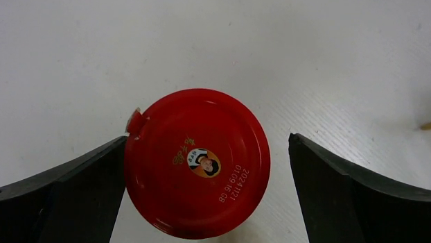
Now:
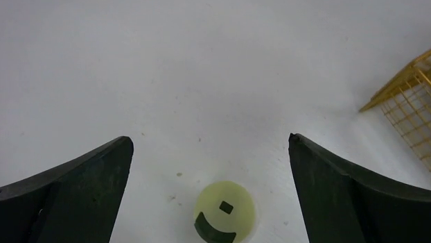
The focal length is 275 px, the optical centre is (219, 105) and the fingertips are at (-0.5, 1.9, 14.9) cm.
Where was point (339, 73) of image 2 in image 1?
[400, 71]
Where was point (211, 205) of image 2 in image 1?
out of view
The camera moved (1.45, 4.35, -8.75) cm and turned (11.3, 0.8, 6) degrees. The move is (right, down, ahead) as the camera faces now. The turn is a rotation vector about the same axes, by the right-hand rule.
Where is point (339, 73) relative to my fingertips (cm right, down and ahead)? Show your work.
In image 1: (400, 71)
Lens distortion: small
Without the rotation = (400, 71) rotated by (-11.3, -0.8, -6) degrees = (391, 107)
Shift in x = 391 - 339 = 52 px
Pixels from centre = 391 - 219 = 172 px
Depth = (focal length * move right - pixels from centre * move ahead) / shift = (275 * 1.45 - 172 * (-8.75)) / 52 = (398.75 - (-1505)) / 52 = 1903.75 / 52 = 36.6 cm
Right of the camera = (x - centre x) * depth / focal length = (339 - 219) * 36.6 / 275 = 16.0 cm
Down from the camera = (y - centre y) * depth / focal length = (73 - 105) * 36.6 / 275 = -4.3 cm
From the fingertips = (right, down, depth) - fingertips = (16.0, -4.3, 36.6) - (-0.5, 1.9, 14.9) = (16.5, -6.2, 21.7) cm
Would closing now pinch that exact spot? no
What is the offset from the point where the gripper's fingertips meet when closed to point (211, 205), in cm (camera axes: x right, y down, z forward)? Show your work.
In image 1: out of view, so can't triangulate
Estimated depth ≈ 20.6 cm
Right of the camera = (x - centre x) * depth / focal length = (211 - 219) * 20.6 / 275 = -0.6 cm
Down from the camera = (y - centre y) * depth / focal length = (205 - 105) * 20.6 / 275 = 7.5 cm
From the fingertips = (right, down, depth) - fingertips = (-0.6, 7.5, 20.6) - (-0.5, 1.9, 14.9) = (-0.1, 5.6, 5.7) cm
Would closing now pinch that exact spot? no
